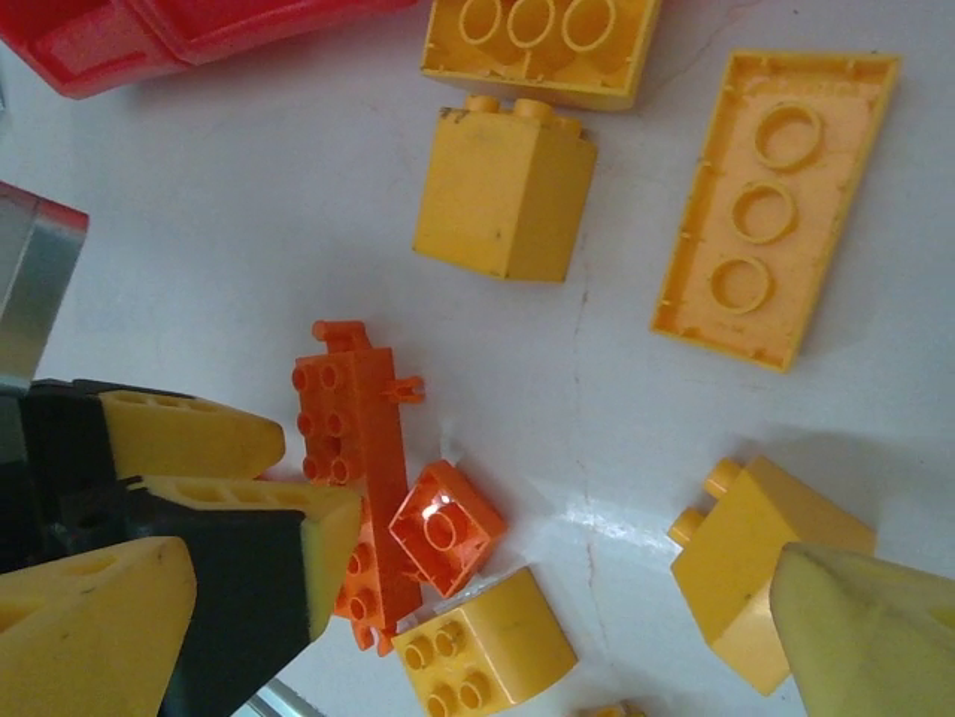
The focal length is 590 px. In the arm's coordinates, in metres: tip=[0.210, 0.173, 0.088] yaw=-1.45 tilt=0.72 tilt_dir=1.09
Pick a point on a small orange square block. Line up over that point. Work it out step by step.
Small orange square block: at (445, 526)
Where the gripper would land: (652, 466)
Error right in the picture ~ -0.065 m
Error up in the picture ~ -0.028 m
Picture right, in the arm's axes = (cos(yaw), sin(yaw)) = (cos(-1.45), sin(-1.45)) = (0.121, -0.993)
Picture up, in the arm's axes = (-sin(yaw), cos(yaw)) = (0.993, 0.121)
Move = error right * picture right + error up * picture up = -0.065 * (0.121, -0.993) + (-0.028) * (0.993, 0.121) = (-0.036, 0.061) m
Goal = tip + move = (0.210, 0.173) + (-0.036, 0.061) = (0.174, 0.234) m
Distance to move = sqrt((-0.036)**2 + 0.061**2) = 0.071 m
Lined up before the move (within 0.02 m)? 0.071 >= 0.02, so no
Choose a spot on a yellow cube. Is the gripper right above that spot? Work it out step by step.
Yellow cube: at (503, 191)
Where the gripper would land: (652, 466)
Error right in the picture ~ -0.027 m
Error up in the picture ~ 0.070 m
Picture right, in the arm's axes = (cos(yaw), sin(yaw)) = (cos(-1.45), sin(-1.45)) = (0.121, -0.993)
Picture up, in the arm's axes = (-sin(yaw), cos(yaw)) = (0.993, 0.121)
Move = error right * picture right + error up * picture up = -0.027 * (0.121, -0.993) + 0.070 * (0.993, 0.121) = (0.066, 0.035) m
Goal = tip + move = (0.210, 0.173) + (0.066, 0.035) = (0.276, 0.208) m
Distance to move = sqrt(0.066**2 + 0.035**2) = 0.075 m
Lined up (within 0.02 m)? 0.075 >= 0.02, so no
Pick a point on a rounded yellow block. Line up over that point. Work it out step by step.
Rounded yellow block: at (485, 650)
Where the gripper would land: (652, 466)
Error right in the picture ~ -0.041 m
Error up in the picture ~ -0.057 m
Picture right, in the arm's axes = (cos(yaw), sin(yaw)) = (cos(-1.45), sin(-1.45)) = (0.121, -0.993)
Picture up, in the arm's axes = (-sin(yaw), cos(yaw)) = (0.993, 0.121)
Move = error right * picture right + error up * picture up = -0.041 * (0.121, -0.993) + (-0.057) * (0.993, 0.121) = (-0.062, 0.034) m
Goal = tip + move = (0.210, 0.173) + (-0.062, 0.034) = (0.148, 0.207) m
Distance to move = sqrt((-0.062)**2 + 0.034**2) = 0.071 m
Lined up before the move (within 0.02 m)? 0.071 >= 0.02, so no
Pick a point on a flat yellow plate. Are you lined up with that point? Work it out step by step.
Flat yellow plate: at (776, 209)
Where the gripper would land: (652, 466)
Error right in the picture ~ 0.029 m
Error up in the picture ~ 0.063 m
Picture right, in the arm's axes = (cos(yaw), sin(yaw)) = (cos(-1.45), sin(-1.45)) = (0.121, -0.993)
Picture up, in the arm's axes = (-sin(yaw), cos(yaw)) = (0.993, 0.121)
Move = error right * picture right + error up * picture up = 0.029 * (0.121, -0.993) + 0.063 * (0.993, 0.121) = (0.066, -0.021) m
Goal = tip + move = (0.210, 0.173) + (0.066, -0.021) = (0.276, 0.152) m
Distance to move = sqrt(0.066**2 + (-0.021)**2) = 0.069 m
Lined up (within 0.02 m)? 0.069 >= 0.02, so no
